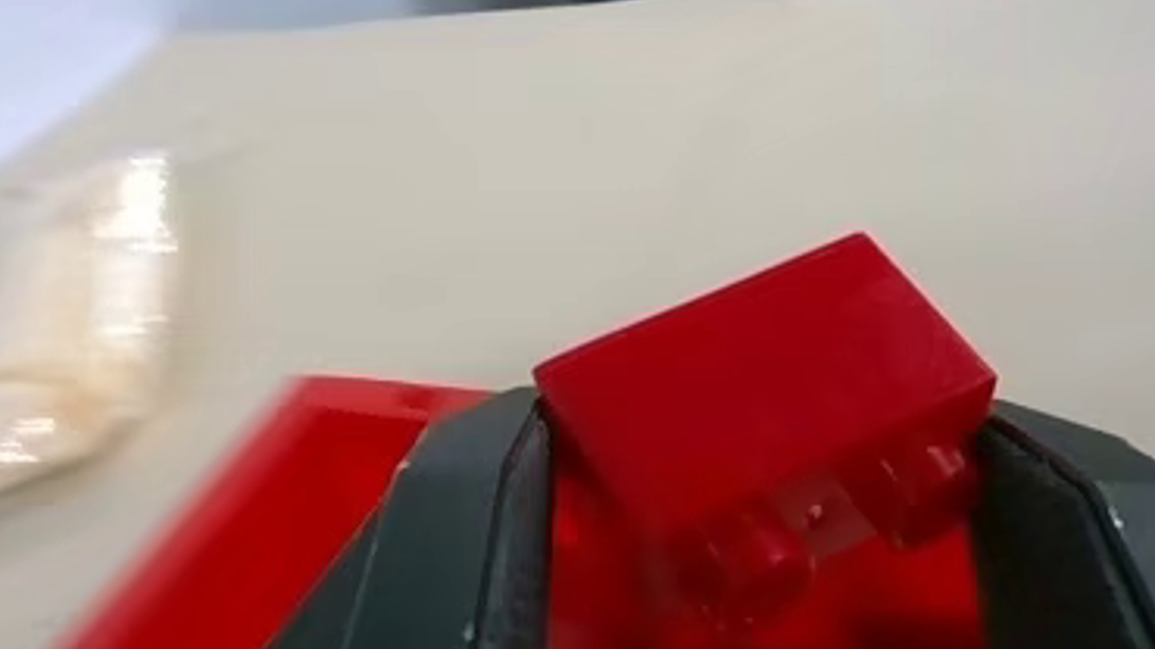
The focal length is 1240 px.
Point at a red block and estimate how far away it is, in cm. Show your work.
Pixel: (791, 416)
Edge pixels: (615, 500), (973, 351)
Apparent span = √((973 − 615)² + (500 − 351)²) = 388 px
True span ≈ 3.1 cm
Depth = focal length × true span ÷ apparent span = 1240 × 3.1 ÷ 388 = 9.9 cm
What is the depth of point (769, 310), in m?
0.105
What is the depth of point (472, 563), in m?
0.072
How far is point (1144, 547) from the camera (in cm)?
7.1
